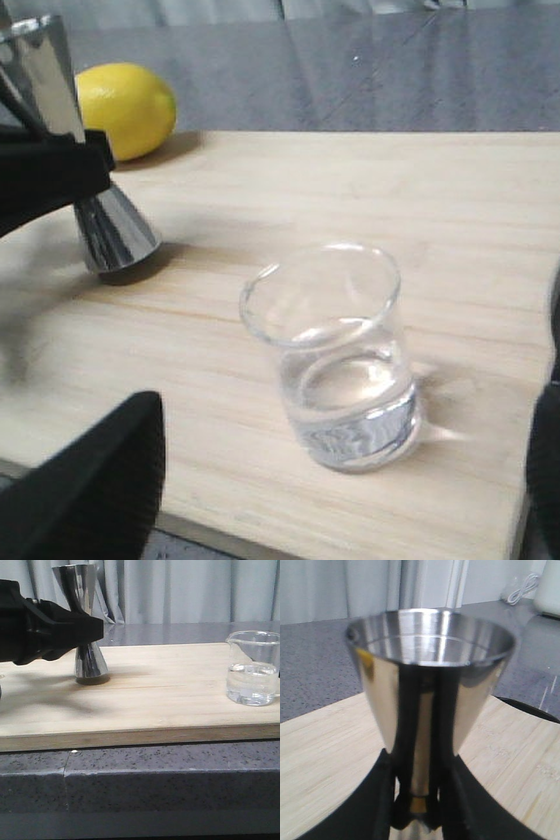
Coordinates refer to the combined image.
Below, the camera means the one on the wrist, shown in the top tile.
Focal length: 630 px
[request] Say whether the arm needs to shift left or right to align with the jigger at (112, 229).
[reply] left
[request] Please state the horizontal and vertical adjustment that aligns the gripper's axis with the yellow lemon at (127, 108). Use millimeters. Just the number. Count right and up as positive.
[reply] (-143, 19)
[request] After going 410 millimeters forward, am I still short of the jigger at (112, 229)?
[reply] No.
